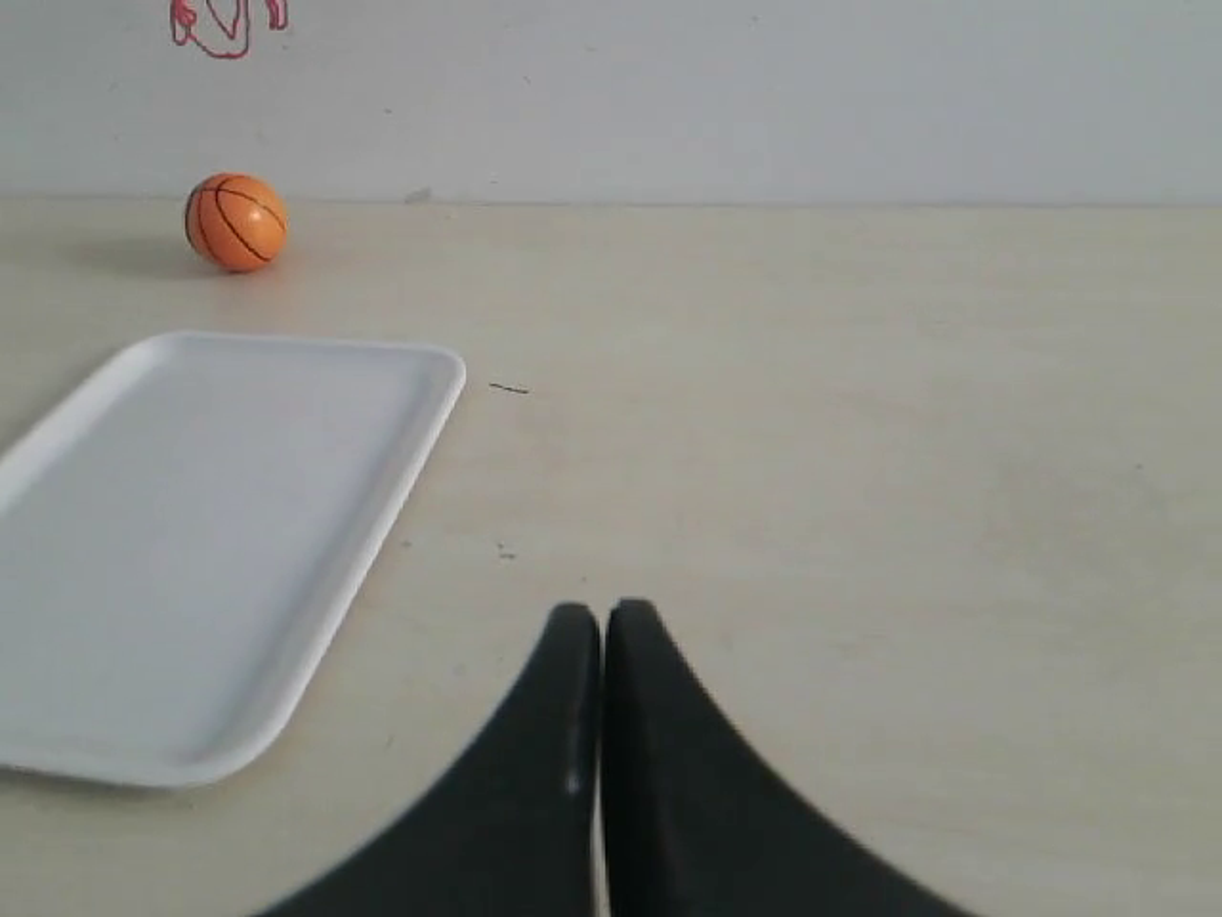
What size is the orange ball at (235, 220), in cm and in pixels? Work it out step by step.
Real span ≈ 5.8 cm
Opposite edges: (215, 261), (257, 178)
Span in the image = √((257 − 215)² + (261 − 178)²) = 93 px
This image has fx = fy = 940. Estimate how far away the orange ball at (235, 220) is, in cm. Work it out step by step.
Depth = focal length × real span ÷ span in the image = 940 × 5.8 ÷ 93 = 58.6 cm
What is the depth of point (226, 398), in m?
0.48
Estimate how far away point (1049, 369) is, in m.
0.48
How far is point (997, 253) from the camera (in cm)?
59.1
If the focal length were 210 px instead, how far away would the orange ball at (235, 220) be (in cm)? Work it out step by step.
Depth = focal length × real span ÷ span in the image = 210 × 5.8 ÷ 93 = 13.1 cm
